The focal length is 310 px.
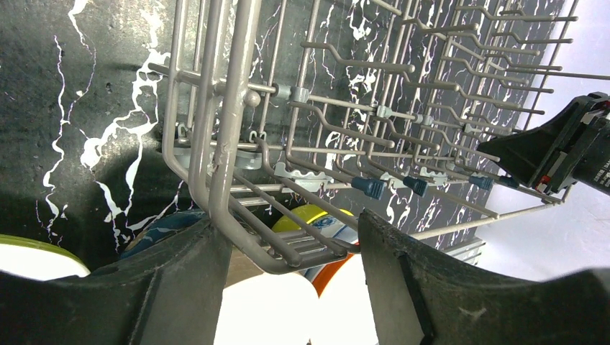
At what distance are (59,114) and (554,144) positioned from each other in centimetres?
41.6

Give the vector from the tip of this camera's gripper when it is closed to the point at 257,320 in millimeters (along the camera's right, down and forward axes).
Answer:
(-21, 64, 24)

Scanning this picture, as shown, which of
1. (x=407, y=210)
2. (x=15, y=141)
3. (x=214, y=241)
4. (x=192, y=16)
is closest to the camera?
(x=214, y=241)

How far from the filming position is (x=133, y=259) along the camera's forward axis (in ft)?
0.28

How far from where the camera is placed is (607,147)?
278 mm

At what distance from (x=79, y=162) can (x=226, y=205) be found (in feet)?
0.52

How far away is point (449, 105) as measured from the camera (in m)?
0.46

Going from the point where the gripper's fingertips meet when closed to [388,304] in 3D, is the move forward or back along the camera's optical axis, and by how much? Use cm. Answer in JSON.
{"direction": "back", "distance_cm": 5.3}

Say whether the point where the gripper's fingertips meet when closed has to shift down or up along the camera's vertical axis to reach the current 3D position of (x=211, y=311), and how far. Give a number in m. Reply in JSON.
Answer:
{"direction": "down", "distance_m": 0.031}

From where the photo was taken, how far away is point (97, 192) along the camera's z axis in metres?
0.21

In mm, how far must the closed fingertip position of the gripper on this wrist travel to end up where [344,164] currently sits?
217

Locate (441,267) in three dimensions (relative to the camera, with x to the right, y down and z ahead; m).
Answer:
(0.035, 0.023, 0.076)

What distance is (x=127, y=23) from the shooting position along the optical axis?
190mm

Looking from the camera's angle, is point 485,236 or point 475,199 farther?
point 485,236

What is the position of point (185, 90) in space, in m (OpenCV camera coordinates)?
(-0.082, -0.062, 0.224)

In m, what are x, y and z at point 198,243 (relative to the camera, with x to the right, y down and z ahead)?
(-0.032, 0.021, 0.097)

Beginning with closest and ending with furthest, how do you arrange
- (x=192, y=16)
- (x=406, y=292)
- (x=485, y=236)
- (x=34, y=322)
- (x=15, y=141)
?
(x=34, y=322), (x=406, y=292), (x=15, y=141), (x=192, y=16), (x=485, y=236)

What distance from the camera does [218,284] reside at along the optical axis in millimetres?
119

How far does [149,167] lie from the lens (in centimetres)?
22.8

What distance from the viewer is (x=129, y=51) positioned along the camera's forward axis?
0.20 meters

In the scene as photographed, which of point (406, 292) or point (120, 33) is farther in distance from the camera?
point (120, 33)

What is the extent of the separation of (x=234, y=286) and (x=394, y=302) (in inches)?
3.47

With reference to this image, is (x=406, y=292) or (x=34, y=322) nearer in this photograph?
(x=34, y=322)

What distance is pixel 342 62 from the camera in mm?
299

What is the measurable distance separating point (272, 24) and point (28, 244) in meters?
0.22

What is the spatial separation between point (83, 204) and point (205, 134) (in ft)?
0.53

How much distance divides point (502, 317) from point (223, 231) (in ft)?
0.25
